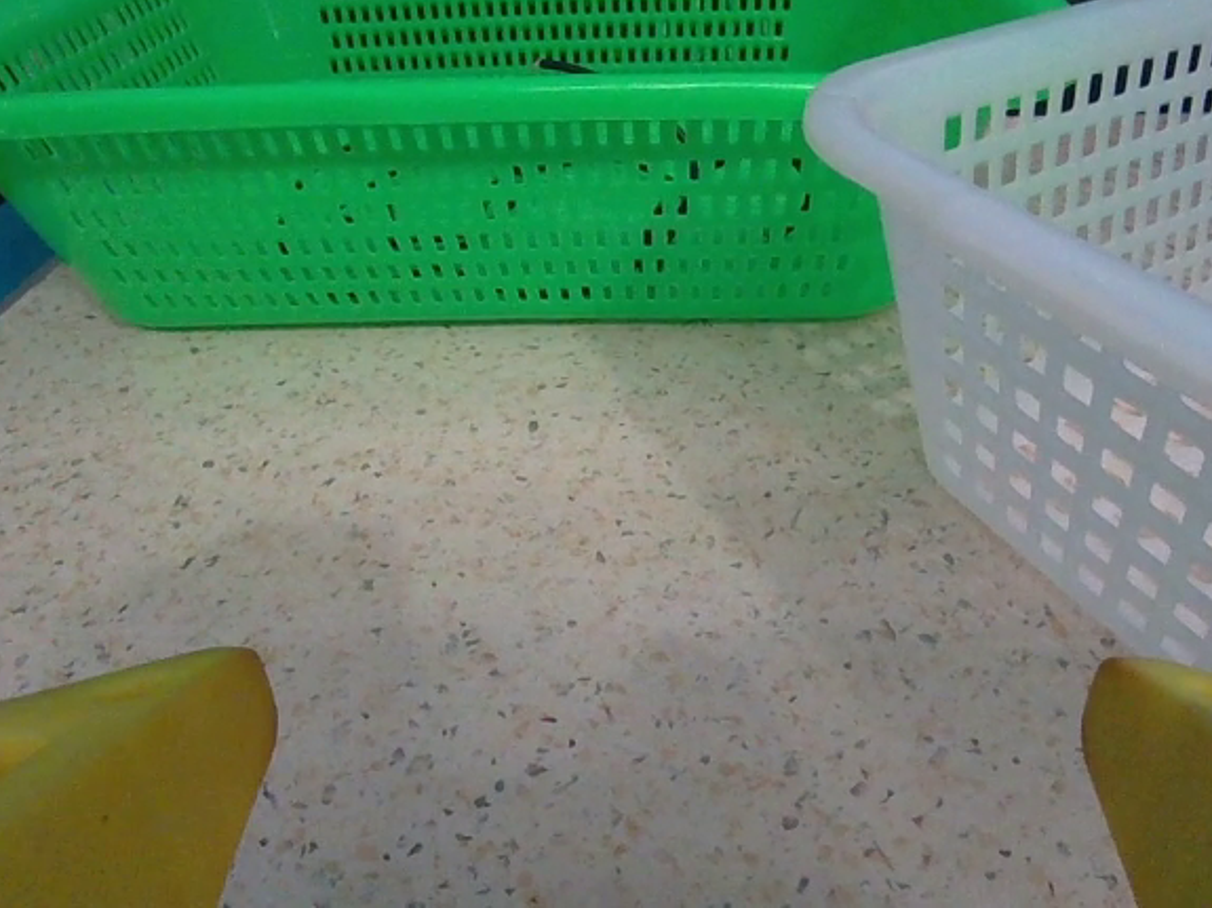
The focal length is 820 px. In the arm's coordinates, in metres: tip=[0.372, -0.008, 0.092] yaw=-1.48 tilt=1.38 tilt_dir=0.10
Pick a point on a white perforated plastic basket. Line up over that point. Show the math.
White perforated plastic basket: pixel (1099, 175)
Spot straight below the gripper: below the image
Gap right in the image ≈ 0.117 m
Gap up in the image ≈ 0.168 m
Image right, in the arm's axes = (cos(yaw), sin(yaw)) = (cos(-1.48), sin(-1.48)) = (0.091, -0.996)
Image up, in the arm's axes = (-sin(yaw), cos(yaw)) = (0.996, 0.091)
Move = gap right * image right + gap up * image up = 0.117 * (0.091, -0.996) + 0.168 * (0.996, 0.091) = (0.178, -0.101) m
Goal = tip + move = (0.372, -0.008) + (0.178, -0.101) = (0.550, -0.109) m
Distance to move = sqrt(0.178^2 + (-0.101)^2) = 0.205 m
Lined up before the move (within 0.02 m)? 0.205 >= 0.02, so no
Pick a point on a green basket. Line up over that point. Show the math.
Green basket: pixel (275, 123)
Spot straight below the gripper: below the image
Gap right in the image ≈ -0.104 m
Gap up in the image ≈ 0.156 m
Image right, in the arm's axes = (cos(yaw), sin(yaw)) = (cos(-1.48), sin(-1.48)) = (0.091, -0.996)
Image up, in the arm's axes = (-sin(yaw), cos(yaw)) = (0.996, 0.091)
Move = gap right * image right + gap up * image up = -0.104 * (0.091, -0.996) + 0.156 * (0.996, 0.091) = (0.146, 0.118) m
Goal = tip + move = (0.372, -0.008) + (0.146, 0.118) = (0.518, 0.110) m
Distance to move = sqrt(0.146^2 + 0.118^2) = 0.188 m
Lined up before the move (within 0.02 m)? 0.188 >= 0.02, so no
